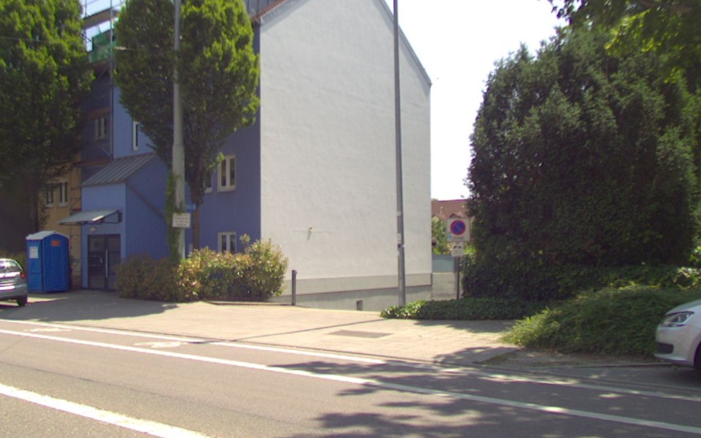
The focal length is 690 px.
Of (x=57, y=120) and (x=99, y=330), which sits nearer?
(x=99, y=330)

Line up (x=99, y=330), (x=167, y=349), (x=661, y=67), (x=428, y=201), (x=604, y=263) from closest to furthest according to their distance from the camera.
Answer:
1. (x=167, y=349)
2. (x=661, y=67)
3. (x=99, y=330)
4. (x=604, y=263)
5. (x=428, y=201)

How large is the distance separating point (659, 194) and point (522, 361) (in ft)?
22.2

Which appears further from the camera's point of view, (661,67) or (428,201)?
(428,201)

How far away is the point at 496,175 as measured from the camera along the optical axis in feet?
51.8

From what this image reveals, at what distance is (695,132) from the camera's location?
15.8m

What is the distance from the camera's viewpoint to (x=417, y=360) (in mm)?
10466

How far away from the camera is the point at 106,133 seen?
29135mm

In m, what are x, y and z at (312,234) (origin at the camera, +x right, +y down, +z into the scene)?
(-1.45, 0.60, 25.78)

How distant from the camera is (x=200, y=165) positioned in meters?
21.7

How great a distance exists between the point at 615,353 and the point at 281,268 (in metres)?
14.3

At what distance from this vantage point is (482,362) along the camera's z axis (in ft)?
32.8

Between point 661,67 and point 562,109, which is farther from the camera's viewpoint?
point 562,109

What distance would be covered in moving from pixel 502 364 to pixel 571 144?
6.64 meters

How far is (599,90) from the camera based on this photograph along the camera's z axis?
15.5 m

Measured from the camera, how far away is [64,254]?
2483 centimetres

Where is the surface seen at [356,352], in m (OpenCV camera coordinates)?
(0.08, 2.12, 11.25)

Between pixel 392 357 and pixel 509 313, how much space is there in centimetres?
512

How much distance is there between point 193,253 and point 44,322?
19.8 feet

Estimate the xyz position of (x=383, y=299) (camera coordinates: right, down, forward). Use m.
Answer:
(1.35, 3.31, 29.48)

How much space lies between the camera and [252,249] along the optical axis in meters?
23.0

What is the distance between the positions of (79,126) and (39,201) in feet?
12.7

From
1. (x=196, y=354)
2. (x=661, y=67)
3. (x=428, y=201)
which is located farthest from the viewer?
(x=428, y=201)
